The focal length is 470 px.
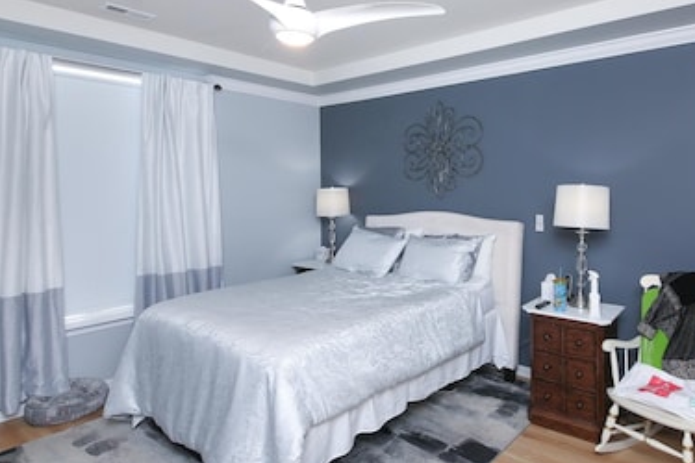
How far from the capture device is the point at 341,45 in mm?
3743

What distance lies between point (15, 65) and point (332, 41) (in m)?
2.08

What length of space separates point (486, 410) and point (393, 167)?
2308 mm

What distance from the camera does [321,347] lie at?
2372mm

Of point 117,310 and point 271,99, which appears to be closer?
point 117,310

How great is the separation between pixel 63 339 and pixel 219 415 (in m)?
1.82

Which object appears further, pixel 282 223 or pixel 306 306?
pixel 282 223

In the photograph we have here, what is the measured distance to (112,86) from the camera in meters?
3.92

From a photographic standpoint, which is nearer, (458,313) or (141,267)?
(458,313)

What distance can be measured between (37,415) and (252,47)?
293cm

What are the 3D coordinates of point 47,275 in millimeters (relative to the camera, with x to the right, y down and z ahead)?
(-1972, 271, 3588)

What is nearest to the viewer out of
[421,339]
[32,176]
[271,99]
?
[421,339]

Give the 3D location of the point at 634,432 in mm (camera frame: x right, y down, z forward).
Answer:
(1519, 1055, 2308)

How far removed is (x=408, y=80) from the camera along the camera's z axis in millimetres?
4199

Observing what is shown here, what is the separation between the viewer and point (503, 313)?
348cm

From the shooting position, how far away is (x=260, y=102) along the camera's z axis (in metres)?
4.72

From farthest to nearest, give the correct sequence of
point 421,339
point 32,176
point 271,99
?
point 271,99
point 32,176
point 421,339

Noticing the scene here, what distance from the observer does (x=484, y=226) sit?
366 cm

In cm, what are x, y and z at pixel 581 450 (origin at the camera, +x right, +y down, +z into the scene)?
(133, 123, 254)

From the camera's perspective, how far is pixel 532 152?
11.1 feet

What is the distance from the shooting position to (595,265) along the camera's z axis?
3063 mm

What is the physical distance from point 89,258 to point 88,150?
0.81 m

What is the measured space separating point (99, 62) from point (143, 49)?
394 millimetres
